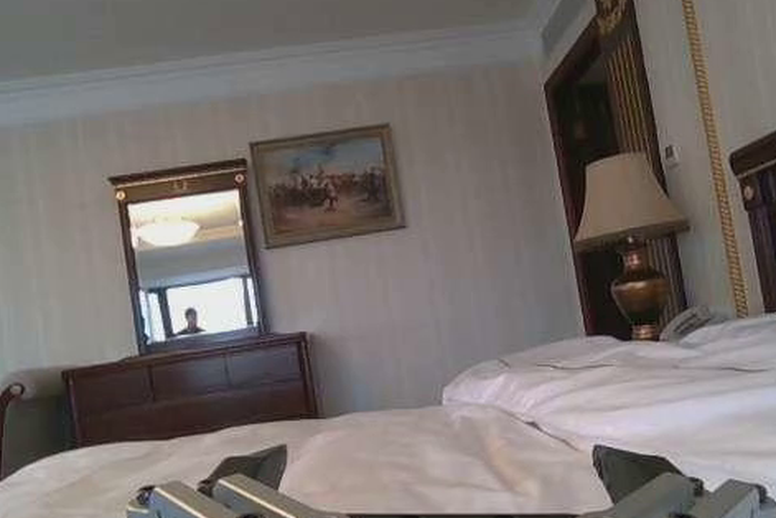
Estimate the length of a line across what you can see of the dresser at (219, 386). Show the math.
True size ≈ 113.9 cm
Edge pixels: (71, 408), (311, 373)
Size in pixels = √((311 − 71)² + (408 − 373)²) = 243 px
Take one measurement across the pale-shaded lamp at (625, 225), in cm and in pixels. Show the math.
True size ≈ 57.0 cm
Edge pixels: (588, 167), (668, 294)
Size in pixels = √((668 − 588)² + (294 − 167)²) = 150 px
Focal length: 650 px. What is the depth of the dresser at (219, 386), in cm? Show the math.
Distance from the camera = focal length × true size ÷ size in pixels = 650 × 113.9 ÷ 243 = 304.7 cm
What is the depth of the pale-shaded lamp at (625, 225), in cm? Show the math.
Distance from the camera = focal length × true size ÷ size in pixels = 650 × 57.0 ÷ 150 = 247.0 cm
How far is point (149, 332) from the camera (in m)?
3.487
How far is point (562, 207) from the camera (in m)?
3.763
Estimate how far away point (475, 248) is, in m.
3.712
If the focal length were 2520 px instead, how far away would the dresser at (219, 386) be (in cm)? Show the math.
Distance from the camera = focal length × true size ÷ size in pixels = 2520 × 113.9 ÷ 243 = 1181.2 cm
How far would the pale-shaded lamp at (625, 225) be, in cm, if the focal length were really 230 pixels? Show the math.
Distance from the camera = focal length × true size ÷ size in pixels = 230 × 57.0 ÷ 150 = 87.4 cm
